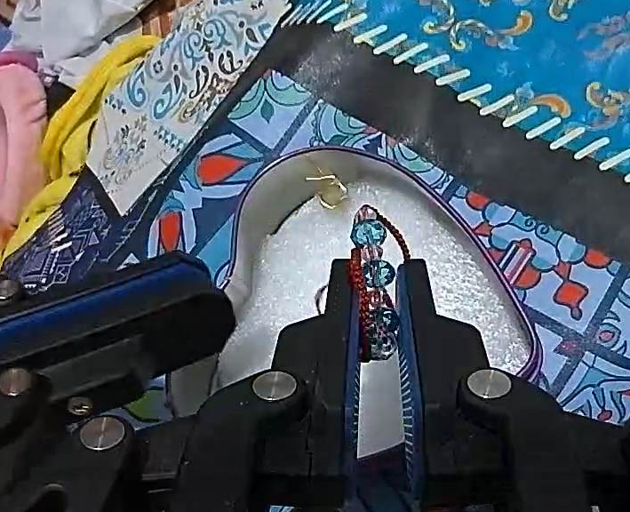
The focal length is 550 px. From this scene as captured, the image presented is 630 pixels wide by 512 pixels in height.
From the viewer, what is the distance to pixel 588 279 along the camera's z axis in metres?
0.16

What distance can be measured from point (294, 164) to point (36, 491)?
13.1 centimetres

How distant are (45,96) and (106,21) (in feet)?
0.38

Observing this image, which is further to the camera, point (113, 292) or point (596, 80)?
point (596, 80)

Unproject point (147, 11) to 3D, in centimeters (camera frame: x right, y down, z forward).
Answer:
(-20.6, -28.0, 58.3)

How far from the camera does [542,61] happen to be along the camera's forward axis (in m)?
0.19

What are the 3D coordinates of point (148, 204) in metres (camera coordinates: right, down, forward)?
(-0.072, -0.020, 0.231)

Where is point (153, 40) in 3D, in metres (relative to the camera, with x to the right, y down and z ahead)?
(-0.180, -0.225, 0.544)

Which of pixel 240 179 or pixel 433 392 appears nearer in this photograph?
pixel 433 392

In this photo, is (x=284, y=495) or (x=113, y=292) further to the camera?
(x=113, y=292)

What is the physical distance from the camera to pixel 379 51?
21.0 centimetres

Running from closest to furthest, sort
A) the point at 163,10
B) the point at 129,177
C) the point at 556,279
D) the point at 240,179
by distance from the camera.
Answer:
the point at 556,279
the point at 240,179
the point at 129,177
the point at 163,10

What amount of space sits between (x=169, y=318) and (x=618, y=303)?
129 mm

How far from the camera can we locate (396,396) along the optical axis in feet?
0.46

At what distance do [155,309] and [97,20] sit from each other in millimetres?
601

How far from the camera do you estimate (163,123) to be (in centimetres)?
29.2

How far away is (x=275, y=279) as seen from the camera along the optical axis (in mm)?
174

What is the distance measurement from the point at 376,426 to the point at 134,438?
0.07 meters

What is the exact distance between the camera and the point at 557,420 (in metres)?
0.07

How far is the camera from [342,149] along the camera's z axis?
0.558ft

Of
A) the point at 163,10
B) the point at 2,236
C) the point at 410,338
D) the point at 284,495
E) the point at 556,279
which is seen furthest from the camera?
the point at 163,10

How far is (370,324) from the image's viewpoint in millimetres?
120

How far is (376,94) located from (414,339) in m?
0.13
